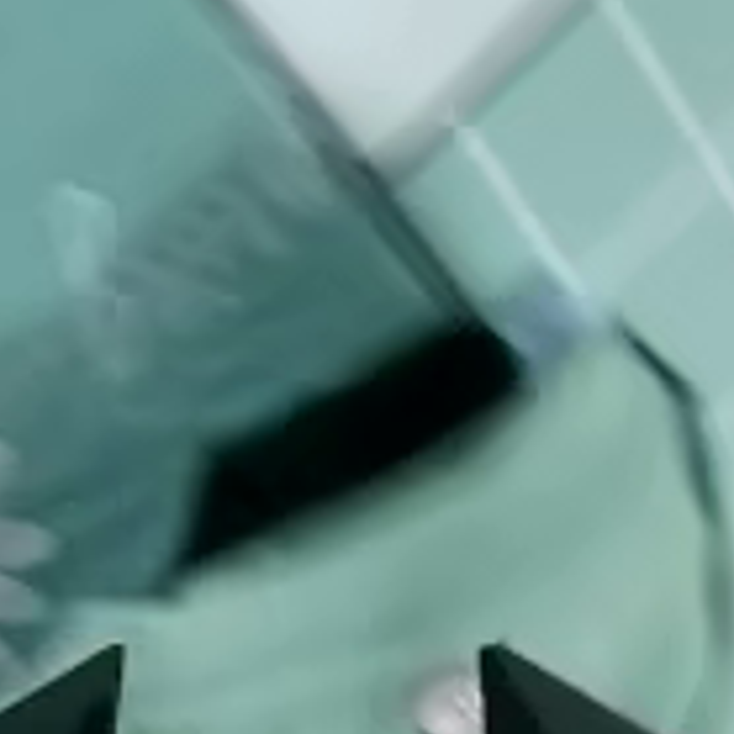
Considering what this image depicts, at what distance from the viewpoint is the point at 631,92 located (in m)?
0.35

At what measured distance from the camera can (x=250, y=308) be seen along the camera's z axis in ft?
1.11

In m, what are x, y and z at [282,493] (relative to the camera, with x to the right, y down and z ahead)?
(-0.025, 0.037, 0.352)

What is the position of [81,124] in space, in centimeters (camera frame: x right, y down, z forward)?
(-7.3, -6.2, 31.2)

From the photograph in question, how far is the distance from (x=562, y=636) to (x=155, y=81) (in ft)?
0.68

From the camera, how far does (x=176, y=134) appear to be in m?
0.32

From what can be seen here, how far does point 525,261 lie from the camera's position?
0.36 meters

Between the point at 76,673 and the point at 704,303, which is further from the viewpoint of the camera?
the point at 704,303

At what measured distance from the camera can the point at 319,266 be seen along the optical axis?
0.34 metres

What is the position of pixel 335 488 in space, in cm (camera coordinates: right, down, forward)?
(-0.9, 3.6, 35.5)

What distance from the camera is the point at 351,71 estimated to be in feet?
1.10

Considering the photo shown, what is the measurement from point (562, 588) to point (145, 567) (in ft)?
0.43

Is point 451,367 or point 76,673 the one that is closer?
point 76,673

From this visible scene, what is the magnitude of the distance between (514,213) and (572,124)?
0.03 metres

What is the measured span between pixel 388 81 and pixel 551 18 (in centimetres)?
4.9

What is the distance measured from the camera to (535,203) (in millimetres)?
353

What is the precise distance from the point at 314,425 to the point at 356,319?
33 millimetres

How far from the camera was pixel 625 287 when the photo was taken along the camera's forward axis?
1.195 feet

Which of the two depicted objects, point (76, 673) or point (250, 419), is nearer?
point (76, 673)

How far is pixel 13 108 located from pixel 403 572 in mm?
173

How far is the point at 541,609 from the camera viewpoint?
0.38 meters
